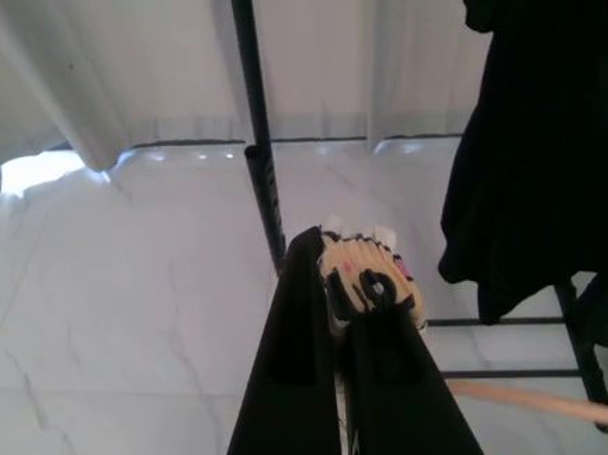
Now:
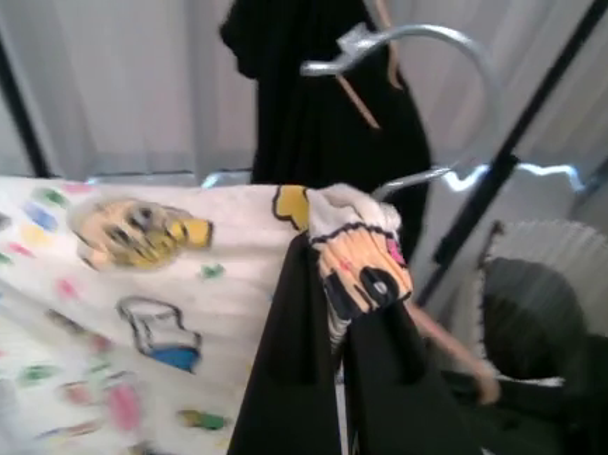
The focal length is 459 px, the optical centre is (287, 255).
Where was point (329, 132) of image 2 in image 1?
[594, 95]
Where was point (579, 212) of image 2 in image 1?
out of view
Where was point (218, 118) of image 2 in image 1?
[401, 79]
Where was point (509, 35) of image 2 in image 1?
out of view
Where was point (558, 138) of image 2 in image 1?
out of view
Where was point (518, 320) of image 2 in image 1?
out of view
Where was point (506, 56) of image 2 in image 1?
out of view
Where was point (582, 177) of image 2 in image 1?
out of view
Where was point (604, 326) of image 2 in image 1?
out of view
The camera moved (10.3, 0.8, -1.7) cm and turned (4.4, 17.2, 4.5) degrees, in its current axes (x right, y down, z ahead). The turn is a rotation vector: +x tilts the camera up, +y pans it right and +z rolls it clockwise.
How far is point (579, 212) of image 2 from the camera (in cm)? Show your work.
Match in image 1: out of view, so can't triangulate
Estimated depth: about 173.1 cm
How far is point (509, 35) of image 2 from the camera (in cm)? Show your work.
Match in image 1: out of view, so can't triangulate
Estimated depth: about 131.4 cm
